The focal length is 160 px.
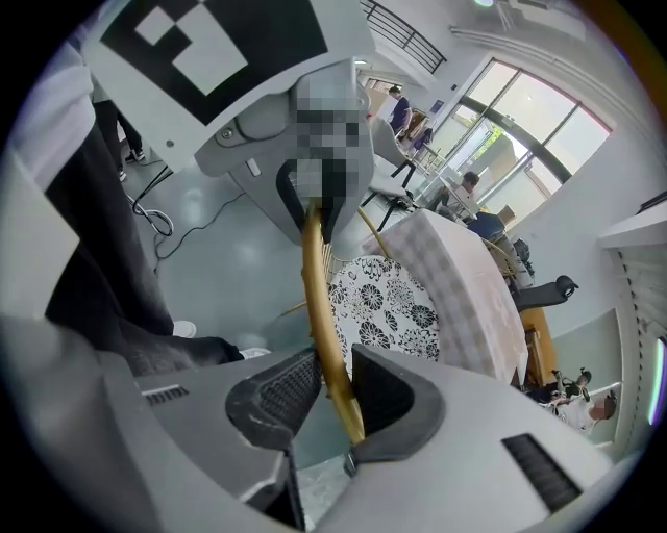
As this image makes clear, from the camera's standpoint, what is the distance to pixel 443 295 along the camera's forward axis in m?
0.402

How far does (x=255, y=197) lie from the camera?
98 mm

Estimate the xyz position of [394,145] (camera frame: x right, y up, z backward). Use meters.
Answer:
(0.454, 0.944, -1.005)

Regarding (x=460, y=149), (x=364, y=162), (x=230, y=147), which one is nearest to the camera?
(x=230, y=147)

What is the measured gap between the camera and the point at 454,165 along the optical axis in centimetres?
307.8

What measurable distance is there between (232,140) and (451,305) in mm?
525

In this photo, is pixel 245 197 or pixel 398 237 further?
pixel 245 197

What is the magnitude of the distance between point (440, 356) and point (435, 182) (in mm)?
3310

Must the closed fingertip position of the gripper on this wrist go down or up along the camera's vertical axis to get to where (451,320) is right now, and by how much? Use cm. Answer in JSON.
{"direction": "down", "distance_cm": 9.7}

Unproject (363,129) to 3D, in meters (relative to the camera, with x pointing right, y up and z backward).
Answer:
(0.017, 0.083, -0.077)

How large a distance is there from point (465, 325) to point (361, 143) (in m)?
0.475

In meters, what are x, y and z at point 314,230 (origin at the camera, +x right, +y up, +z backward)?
(-0.018, 0.029, -0.125)

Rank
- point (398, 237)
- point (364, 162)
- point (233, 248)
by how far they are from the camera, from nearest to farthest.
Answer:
point (364, 162) < point (398, 237) < point (233, 248)

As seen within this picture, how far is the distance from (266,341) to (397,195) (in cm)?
123.9

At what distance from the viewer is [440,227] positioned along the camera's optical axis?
0.466m

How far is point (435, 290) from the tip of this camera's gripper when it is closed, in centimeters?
44.1

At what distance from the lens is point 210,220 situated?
82.5 centimetres

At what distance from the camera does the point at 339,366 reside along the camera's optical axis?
0.323 feet

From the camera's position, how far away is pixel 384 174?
1139 mm

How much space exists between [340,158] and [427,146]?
524.4 centimetres

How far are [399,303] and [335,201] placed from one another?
1.340ft

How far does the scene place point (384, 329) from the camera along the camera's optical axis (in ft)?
1.301

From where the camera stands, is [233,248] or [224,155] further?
[233,248]

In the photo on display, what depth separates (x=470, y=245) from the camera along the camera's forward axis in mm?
551

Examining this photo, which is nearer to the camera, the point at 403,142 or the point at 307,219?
the point at 307,219

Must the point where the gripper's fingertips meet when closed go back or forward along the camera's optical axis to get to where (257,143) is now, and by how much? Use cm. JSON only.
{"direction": "back", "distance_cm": 3.5}

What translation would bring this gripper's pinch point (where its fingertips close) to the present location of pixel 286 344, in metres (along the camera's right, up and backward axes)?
(-0.242, -0.335, -0.616)
